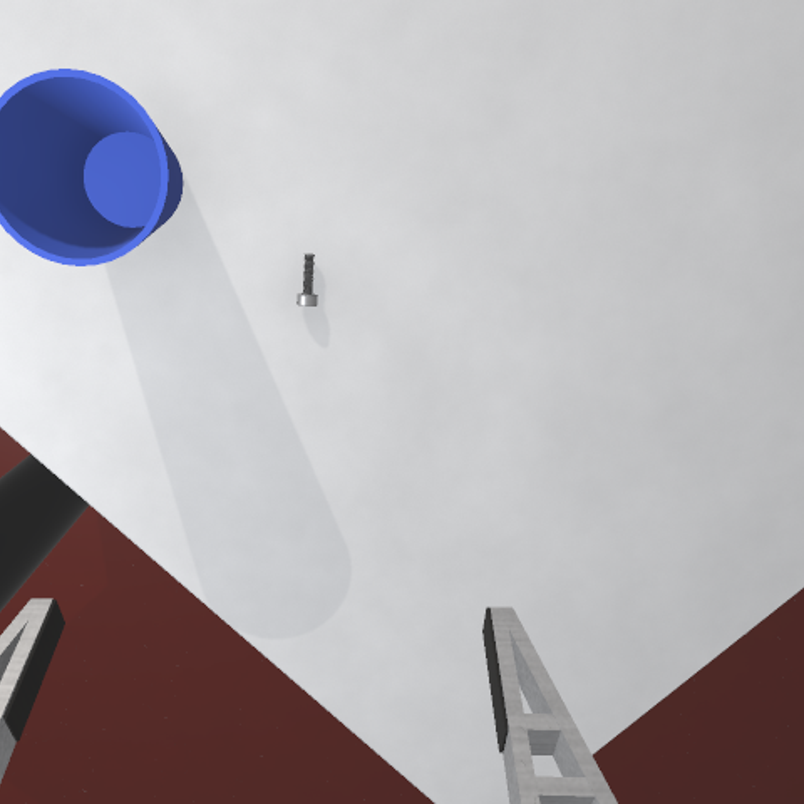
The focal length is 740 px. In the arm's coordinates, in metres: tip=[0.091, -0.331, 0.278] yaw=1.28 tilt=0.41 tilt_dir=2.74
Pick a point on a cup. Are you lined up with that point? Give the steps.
Cup: pixel (76, 168)
Spot straight below the gripper: (310, 352)
Offset right in the picture ≈ -0.120 m
Offset up in the picture ≈ 0.099 m
Picture right, in the arm's axes = (cos(yaw), sin(yaw)) = (cos(1.28), sin(1.28)) = (0.287, 0.958)
Picture up, in the arm's axes = (-sin(yaw), cos(yaw)) = (-0.958, 0.287)
Move = offset right × picture right + offset up × picture up = -0.120 × (0.287, 0.958) + 0.099 × (-0.958, 0.287) = (-0.129, -0.087) m
Goal = tip + move = (0.091, -0.331) + (-0.129, -0.087) = (-0.038, -0.418) m
Length of the move = √((-0.129)² + (-0.087)²) = 0.156 m
Lined up (within 0.02 m)? 0.156 ≥ 0.02, so no
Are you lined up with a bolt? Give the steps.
Bolt: pixel (307, 285)
Spot straight below the gripper: (310, 352)
Offset right in the picture ≈ -0.001 m
Offset up in the picture ≈ 0.038 m
Picture right, in the arm's axes = (cos(yaw), sin(yaw)) = (cos(1.28), sin(1.28)) = (0.287, 0.958)
Picture up, in the arm's axes = (-sin(yaw), cos(yaw)) = (-0.958, 0.287)
Move = offset right × picture right + offset up × picture up = -0.001 × (0.287, 0.958) + 0.038 × (-0.958, 0.287) = (-0.037, 0.010) m
Goal = tip + move = (0.091, -0.331) + (-0.037, 0.010) = (0.054, -0.321) m
Length of the move = √((-0.037)² + 0.010²) = 0.038 m
Lined up (within 0.02 m)? 0.038 ≥ 0.02, so no
